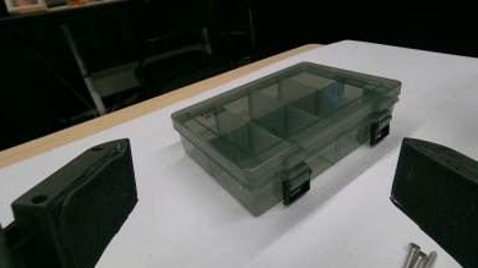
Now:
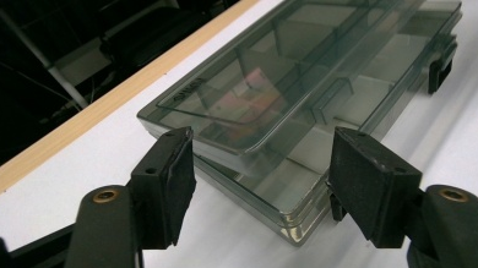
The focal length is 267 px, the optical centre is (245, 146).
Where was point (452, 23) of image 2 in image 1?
[390, 102]
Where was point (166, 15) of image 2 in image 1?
[198, 57]
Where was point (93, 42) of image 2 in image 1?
[132, 64]
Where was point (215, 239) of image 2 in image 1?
[202, 205]
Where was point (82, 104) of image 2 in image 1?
[103, 113]
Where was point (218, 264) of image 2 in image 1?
[201, 219]
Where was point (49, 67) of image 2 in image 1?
[85, 77]
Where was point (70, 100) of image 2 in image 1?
[92, 109]
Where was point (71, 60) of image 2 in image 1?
[106, 75]
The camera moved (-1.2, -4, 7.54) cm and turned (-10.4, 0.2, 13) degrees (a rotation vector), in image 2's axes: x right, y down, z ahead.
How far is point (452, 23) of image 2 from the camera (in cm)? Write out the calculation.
Match in image 1: (390, 102)
Lens distortion: small
Without the rotation = (390, 102) rotated by (10.4, -0.2, -13) degrees = (377, 17)
Shift in x = 377 - 452 = -75 px
Pixels from centre = 377 - 245 = 132 px
Depth = (focal length * move right - pixels from centre * move ahead) / shift = (267 * (-1.2) - 132 * 7.54) / (-75) = (-320.4 - 995.28) / (-75) = -1315.68 / (-75) = 17.5 cm
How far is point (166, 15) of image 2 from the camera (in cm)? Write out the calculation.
Match in image 1: (198, 57)
Lens distortion: small
Without the rotation = (198, 57) rotated by (10.4, -0.2, -13) degrees = (167, 14)
Shift in x = 167 - 166 = 1 px, too small to triangulate
Depth by eye ≈ 115.8 cm
